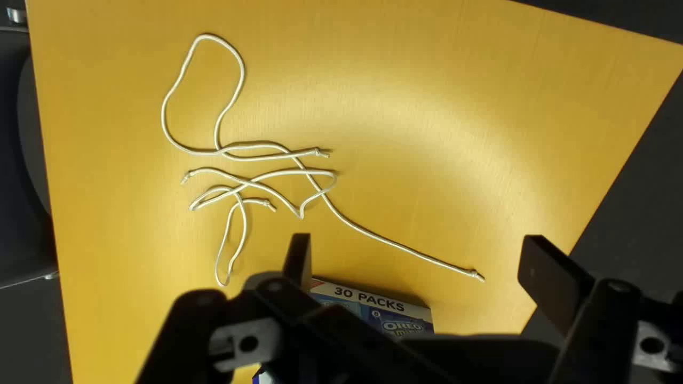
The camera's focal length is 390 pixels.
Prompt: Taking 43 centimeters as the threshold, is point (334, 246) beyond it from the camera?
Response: Yep.

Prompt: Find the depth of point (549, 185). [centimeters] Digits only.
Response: 58.8

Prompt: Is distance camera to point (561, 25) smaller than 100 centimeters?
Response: Yep.

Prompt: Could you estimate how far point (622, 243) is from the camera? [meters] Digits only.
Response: 0.609

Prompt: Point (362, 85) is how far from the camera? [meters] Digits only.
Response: 0.571

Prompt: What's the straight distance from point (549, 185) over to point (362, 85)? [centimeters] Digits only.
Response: 31.8

